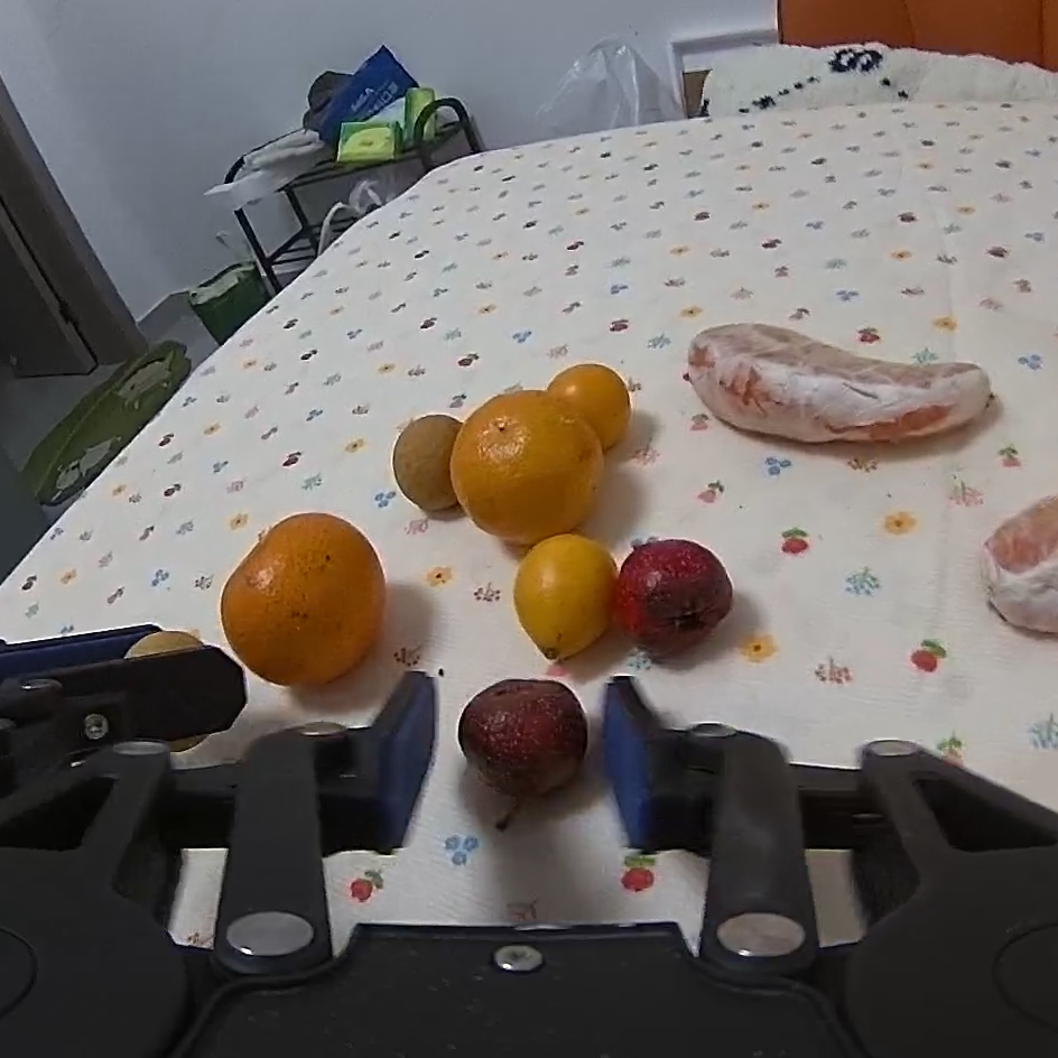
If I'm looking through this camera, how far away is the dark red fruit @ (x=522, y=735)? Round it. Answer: 16 cm
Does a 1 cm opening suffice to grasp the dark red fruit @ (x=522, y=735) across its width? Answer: no
